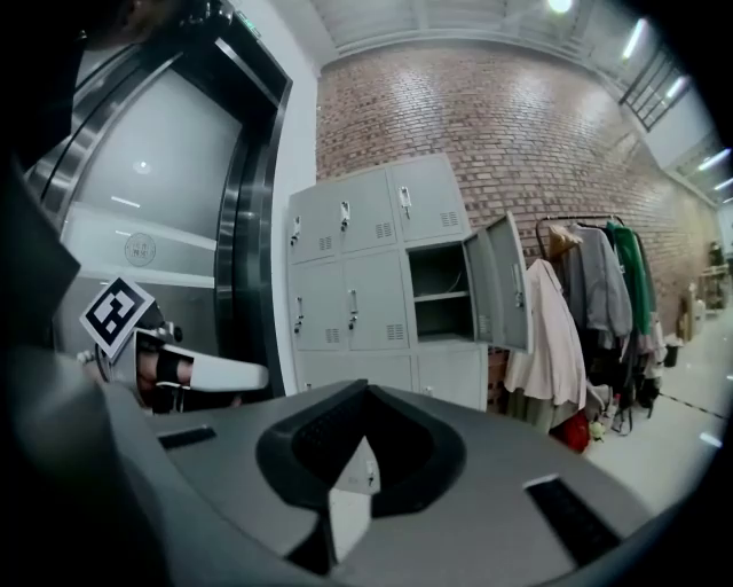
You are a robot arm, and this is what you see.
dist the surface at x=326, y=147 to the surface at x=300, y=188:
69.2 cm
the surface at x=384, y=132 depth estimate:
122.8 cm
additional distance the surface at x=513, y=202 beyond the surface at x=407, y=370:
24.6 cm
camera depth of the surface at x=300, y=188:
113.9 cm
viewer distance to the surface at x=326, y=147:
138.1 cm
